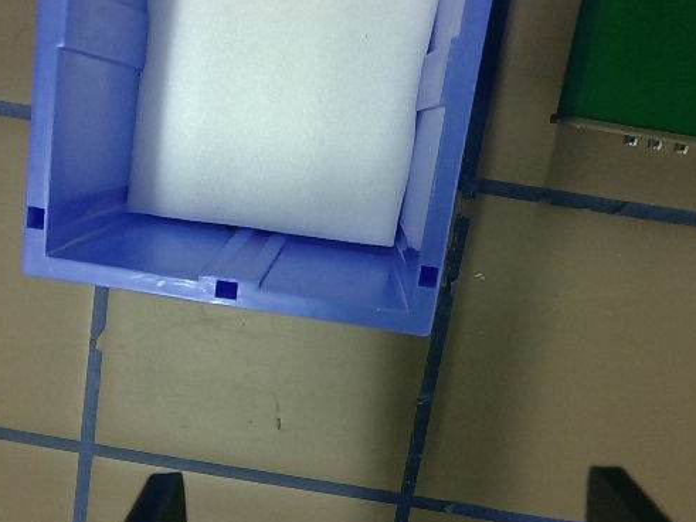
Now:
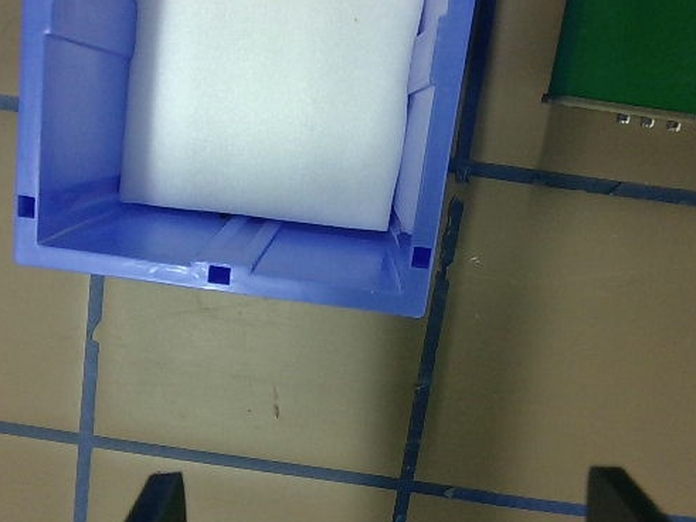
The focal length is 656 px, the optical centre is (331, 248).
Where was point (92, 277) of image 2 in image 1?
[98, 287]
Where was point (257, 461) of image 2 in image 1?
[257, 473]
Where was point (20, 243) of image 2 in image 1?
[29, 254]
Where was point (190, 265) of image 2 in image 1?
[198, 280]
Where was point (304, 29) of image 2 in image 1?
[314, 44]
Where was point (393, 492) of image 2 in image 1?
[393, 506]
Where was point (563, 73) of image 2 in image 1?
[572, 94]
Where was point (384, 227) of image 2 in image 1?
[390, 243]
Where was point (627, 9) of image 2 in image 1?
[637, 32]
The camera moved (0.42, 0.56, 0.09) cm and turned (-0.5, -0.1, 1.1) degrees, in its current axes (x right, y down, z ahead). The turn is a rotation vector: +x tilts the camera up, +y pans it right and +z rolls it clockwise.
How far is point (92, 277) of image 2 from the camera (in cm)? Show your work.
Match in image 1: (98, 287)
Lens distortion: small
With the camera's turn undone = (98, 287) rotated by (0.5, 0.1, -1.1) degrees = (100, 286)
Parallax in y = 286 - 277 = 9 px, too small to triangulate
Depth ≈ 46.3 cm
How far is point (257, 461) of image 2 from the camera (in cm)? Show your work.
Match in image 1: (257, 473)
Lens distortion: small
With the camera's turn undone = (257, 473) rotated by (0.5, 0.1, -1.1) degrees = (263, 468)
Parallax in y = 468 - 461 = 7 px, too small to triangulate
Depth ≈ 48.6 cm
